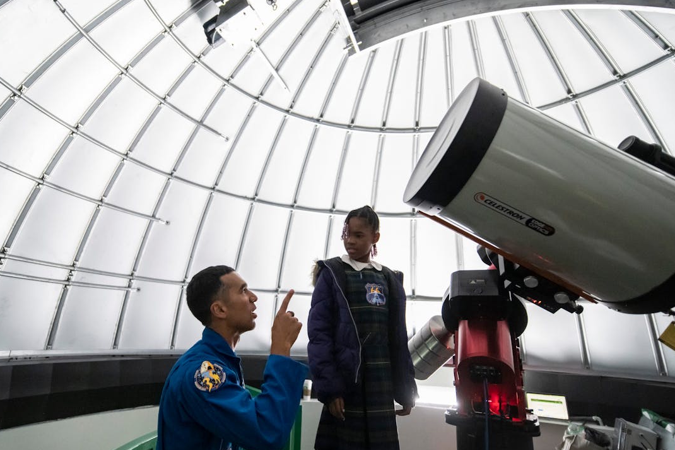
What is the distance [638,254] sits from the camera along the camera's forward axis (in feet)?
8.90

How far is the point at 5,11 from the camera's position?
5185 mm

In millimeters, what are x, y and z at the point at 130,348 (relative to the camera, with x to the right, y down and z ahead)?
(-4306, 2542, 8349)

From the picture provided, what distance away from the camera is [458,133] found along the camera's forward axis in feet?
8.74

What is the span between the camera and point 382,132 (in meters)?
9.24

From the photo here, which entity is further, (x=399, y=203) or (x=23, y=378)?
(x=399, y=203)

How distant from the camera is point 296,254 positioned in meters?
9.81

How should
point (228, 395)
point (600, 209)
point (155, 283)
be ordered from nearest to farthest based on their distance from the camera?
point (228, 395), point (600, 209), point (155, 283)

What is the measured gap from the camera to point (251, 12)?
6.38 m

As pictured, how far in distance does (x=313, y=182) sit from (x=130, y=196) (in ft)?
12.9

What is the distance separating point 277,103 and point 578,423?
24.6ft

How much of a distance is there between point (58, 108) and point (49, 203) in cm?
178

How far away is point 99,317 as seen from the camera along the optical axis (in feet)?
26.5

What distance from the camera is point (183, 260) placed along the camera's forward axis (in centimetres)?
901

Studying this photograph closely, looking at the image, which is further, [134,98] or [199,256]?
[199,256]

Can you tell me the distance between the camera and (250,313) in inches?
103

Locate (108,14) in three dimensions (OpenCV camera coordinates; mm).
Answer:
(-3539, -3250, 6095)

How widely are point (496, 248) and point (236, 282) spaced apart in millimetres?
1818

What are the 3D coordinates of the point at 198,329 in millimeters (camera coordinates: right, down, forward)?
(-3194, 2380, 9328)

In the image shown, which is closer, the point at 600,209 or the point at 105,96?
the point at 600,209

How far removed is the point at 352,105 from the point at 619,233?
7.04 meters

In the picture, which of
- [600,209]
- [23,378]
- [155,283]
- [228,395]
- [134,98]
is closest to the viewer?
[228,395]

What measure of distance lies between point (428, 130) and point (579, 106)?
8.98ft
